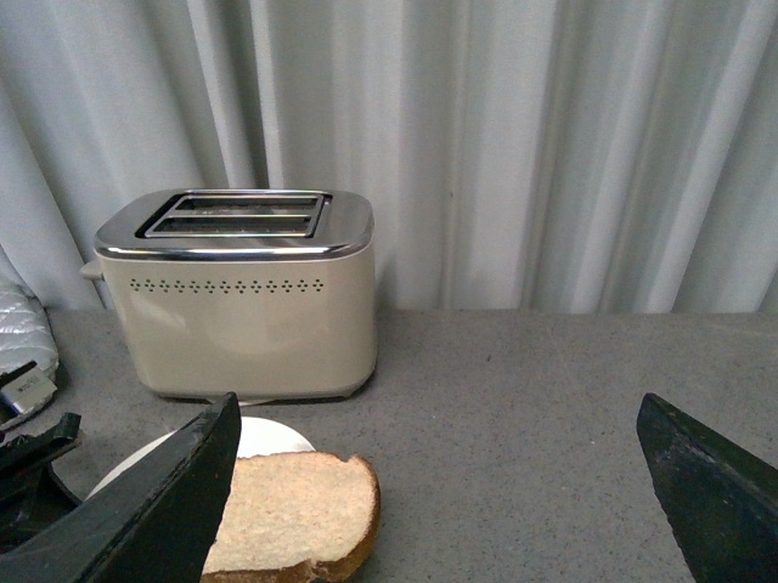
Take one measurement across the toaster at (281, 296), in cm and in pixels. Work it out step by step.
Actual span ≈ 23.6 cm
Edge pixels: (112, 296), (373, 296)
Apparent span = 373 − 112 = 261 px
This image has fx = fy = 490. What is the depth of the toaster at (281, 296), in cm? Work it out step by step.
Depth = focal length × actual span / apparent span = 490 × 23.6 / 261 = 44.3 cm
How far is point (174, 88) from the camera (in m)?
0.544
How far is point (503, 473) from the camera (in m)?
0.429
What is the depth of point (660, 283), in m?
0.653
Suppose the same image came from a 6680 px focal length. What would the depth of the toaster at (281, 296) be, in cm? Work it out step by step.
Depth = focal length × actual span / apparent span = 6680 × 23.6 / 261 = 604.0 cm
